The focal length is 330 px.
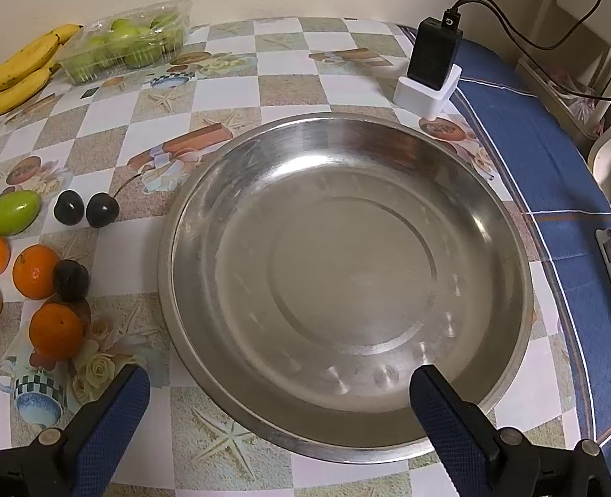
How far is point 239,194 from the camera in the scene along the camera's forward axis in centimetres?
22.4

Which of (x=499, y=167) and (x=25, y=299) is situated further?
(x=499, y=167)

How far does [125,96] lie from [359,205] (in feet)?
0.936

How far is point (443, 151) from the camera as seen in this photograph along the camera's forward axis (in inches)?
9.08

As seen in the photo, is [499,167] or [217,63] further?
[217,63]

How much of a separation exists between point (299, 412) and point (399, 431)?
5.3 cm

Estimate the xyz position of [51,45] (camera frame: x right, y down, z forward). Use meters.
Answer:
(-0.363, -0.318, 0.305)

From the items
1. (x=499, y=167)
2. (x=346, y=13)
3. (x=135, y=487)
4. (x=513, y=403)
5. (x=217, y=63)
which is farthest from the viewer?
(x=346, y=13)

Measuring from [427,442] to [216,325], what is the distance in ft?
0.427

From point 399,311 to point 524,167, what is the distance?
0.763 feet

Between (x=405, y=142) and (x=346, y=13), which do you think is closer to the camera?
(x=405, y=142)

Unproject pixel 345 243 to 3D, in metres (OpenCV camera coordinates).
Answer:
(0.027, -0.004, 0.220)

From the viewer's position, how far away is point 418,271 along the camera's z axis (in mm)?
212

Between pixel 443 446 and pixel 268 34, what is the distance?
0.472 metres

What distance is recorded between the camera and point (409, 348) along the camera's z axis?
0.610 feet

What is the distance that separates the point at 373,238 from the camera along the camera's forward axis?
8.79 inches

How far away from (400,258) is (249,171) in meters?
0.121

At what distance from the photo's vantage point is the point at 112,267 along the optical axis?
7.89 inches

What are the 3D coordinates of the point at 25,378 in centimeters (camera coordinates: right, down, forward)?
(-19.2, 8.6, 15.0)

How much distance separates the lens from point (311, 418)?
152 mm

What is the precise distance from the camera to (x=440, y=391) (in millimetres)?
87

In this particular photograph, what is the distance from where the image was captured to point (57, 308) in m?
0.156

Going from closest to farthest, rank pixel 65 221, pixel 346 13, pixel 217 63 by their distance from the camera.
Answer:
1. pixel 65 221
2. pixel 217 63
3. pixel 346 13
